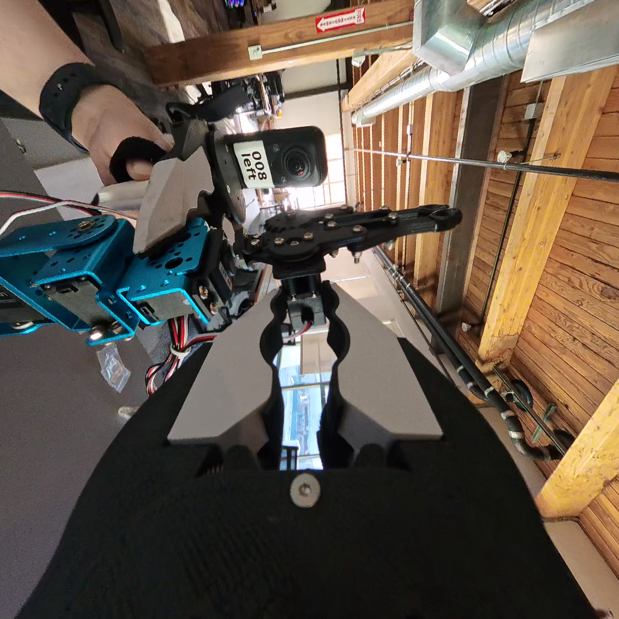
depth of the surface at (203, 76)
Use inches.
102.4
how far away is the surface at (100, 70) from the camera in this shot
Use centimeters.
193.2
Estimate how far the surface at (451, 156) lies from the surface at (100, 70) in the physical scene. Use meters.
3.961
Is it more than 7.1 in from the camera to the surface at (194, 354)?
no
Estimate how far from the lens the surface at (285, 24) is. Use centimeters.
241.0
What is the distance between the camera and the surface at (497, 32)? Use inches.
66.0
